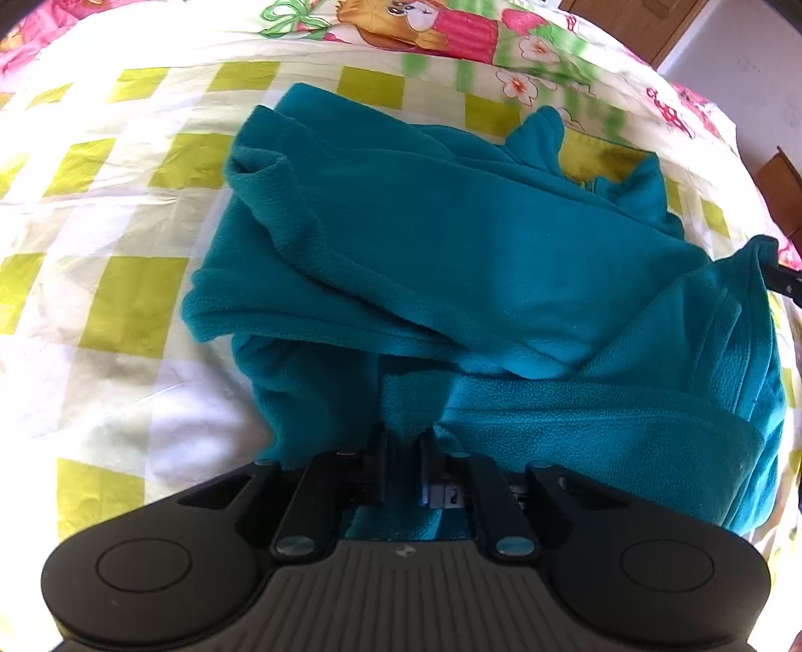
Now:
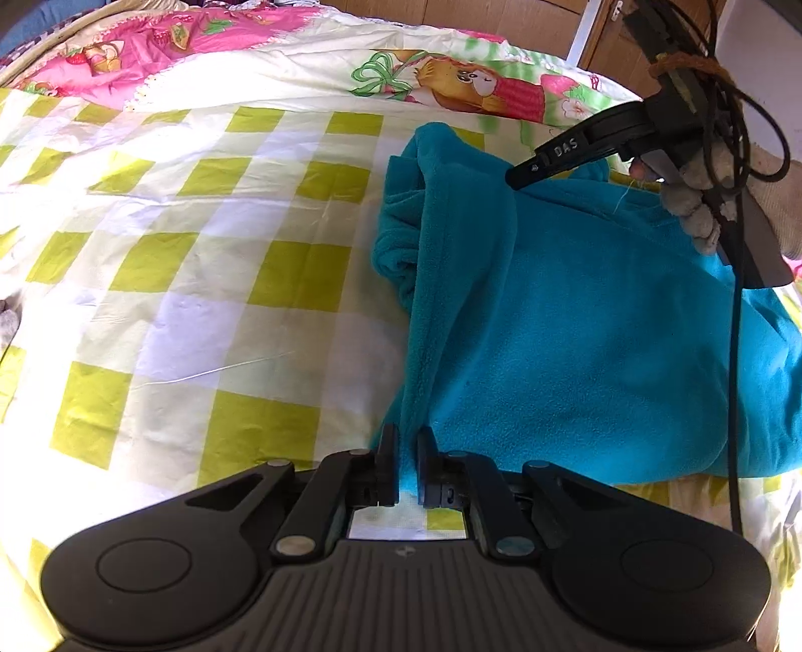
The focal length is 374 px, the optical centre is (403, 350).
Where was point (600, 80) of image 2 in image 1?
[578, 22]
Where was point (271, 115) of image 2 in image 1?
[156, 75]
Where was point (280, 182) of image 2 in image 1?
[139, 168]
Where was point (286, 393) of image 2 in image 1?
[113, 462]
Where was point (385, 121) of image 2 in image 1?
[282, 68]
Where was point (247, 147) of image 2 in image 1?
[120, 122]
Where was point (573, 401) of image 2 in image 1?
hidden
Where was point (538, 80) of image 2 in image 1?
[497, 15]
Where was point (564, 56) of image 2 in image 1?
out of view
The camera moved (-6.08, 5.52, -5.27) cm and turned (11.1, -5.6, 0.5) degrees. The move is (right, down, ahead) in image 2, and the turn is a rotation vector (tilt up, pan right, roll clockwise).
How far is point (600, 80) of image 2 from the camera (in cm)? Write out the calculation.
In image 1: (578, 22)
Lens distortion: too large to triangulate
Depth ~ 75.3 cm
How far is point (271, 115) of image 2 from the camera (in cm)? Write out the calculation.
In image 1: (156, 75)
Lens distortion: too large to triangulate
Depth ~ 33.0 cm
